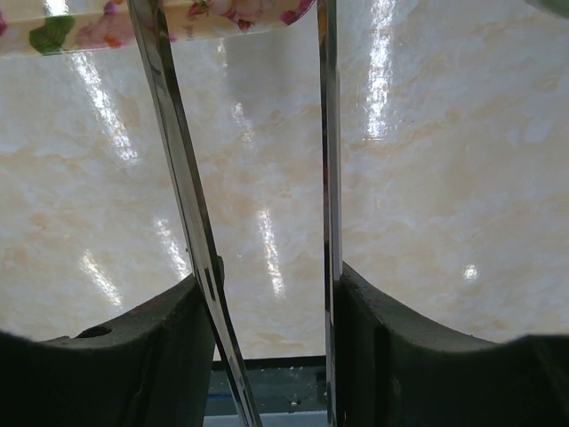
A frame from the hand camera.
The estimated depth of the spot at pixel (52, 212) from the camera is 8.9in.
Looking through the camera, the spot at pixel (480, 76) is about 6.7in away.
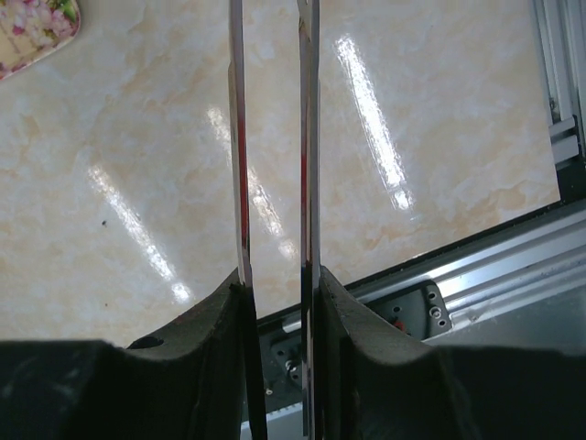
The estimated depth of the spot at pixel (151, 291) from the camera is 15.4in.
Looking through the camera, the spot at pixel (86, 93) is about 12.2in away.
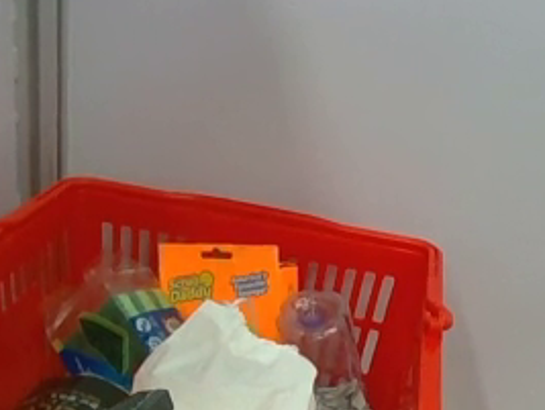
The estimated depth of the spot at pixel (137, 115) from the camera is 27.2in.
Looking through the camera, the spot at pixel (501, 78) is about 24.3in away.
